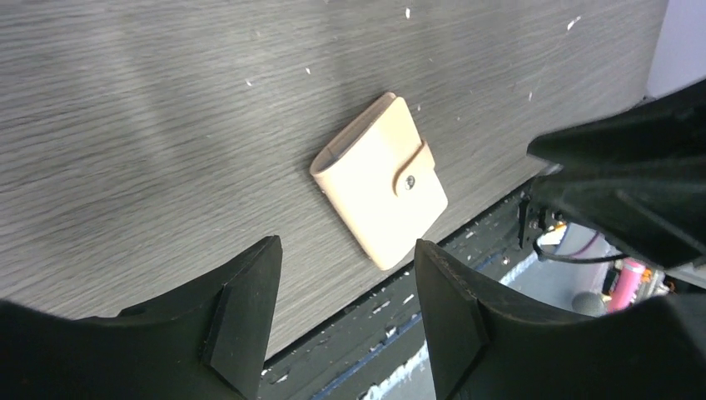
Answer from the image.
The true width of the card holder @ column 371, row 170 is 0.077 m.
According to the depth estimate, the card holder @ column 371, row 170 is 0.219 m from the camera.
